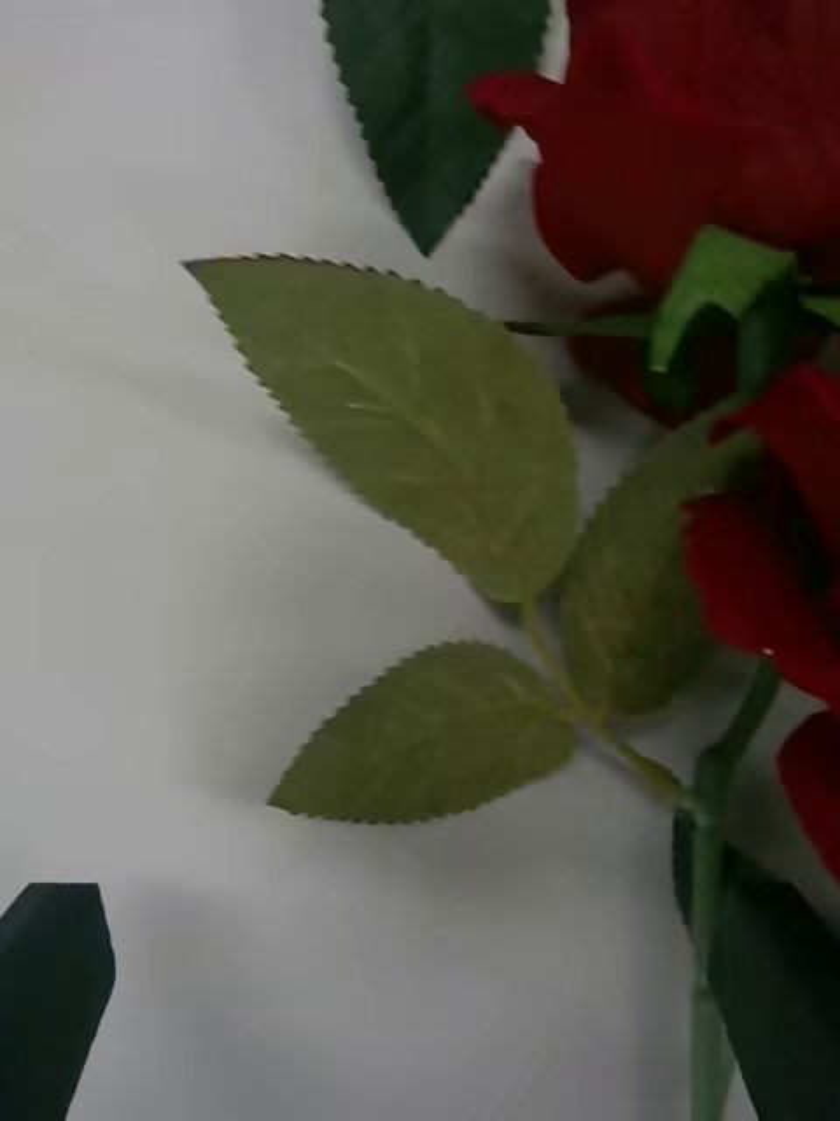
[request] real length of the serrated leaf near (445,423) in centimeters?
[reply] 6.5
